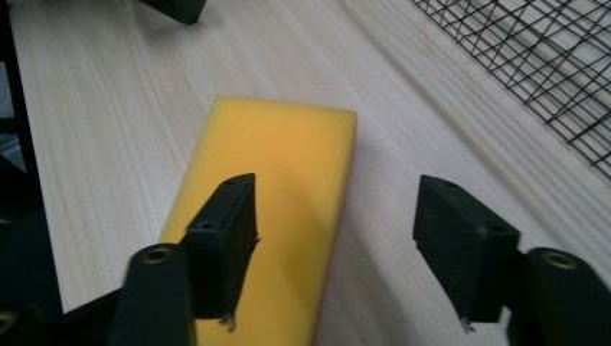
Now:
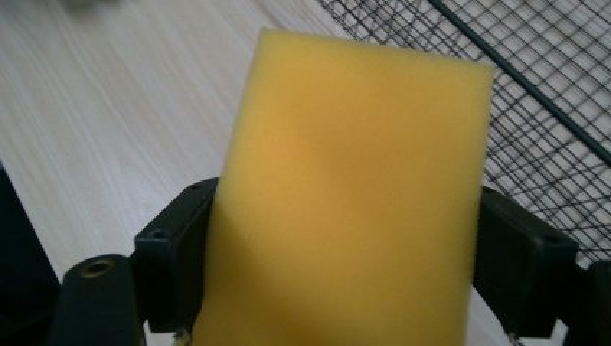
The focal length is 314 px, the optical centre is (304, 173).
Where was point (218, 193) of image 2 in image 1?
on the gripper
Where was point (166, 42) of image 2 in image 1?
[250, 77]
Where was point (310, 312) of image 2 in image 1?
out of view
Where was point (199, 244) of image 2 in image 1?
on the gripper
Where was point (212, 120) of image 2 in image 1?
hidden
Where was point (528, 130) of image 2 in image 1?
out of view
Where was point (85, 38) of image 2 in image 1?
[159, 68]
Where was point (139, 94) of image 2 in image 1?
hidden
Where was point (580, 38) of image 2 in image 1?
out of view
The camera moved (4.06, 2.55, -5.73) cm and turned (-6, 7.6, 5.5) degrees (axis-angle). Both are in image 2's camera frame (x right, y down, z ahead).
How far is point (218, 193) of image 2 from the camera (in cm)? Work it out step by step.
In image 1: it moves with the camera, so can't triangulate
Depth ≈ 8.3 cm
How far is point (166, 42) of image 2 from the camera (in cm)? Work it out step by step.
In image 1: (250, 77)
Lens distortion: small
Corrected for the turn = (250, 77) rotated by (6, -7.6, -5.5) degrees = (191, 44)
Parallax in x = 191 - 166 = 25 px
Pixels from centre = 191 - 304 = -113 px
Depth = (focal length * move right - pixels from centre * move ahead) / parallax = (314 * 4.06 - (-113) * (-5.73)) / 25 = (1274.84 - 647.49) / 25 = 627.35 / 25 = 25.1 cm
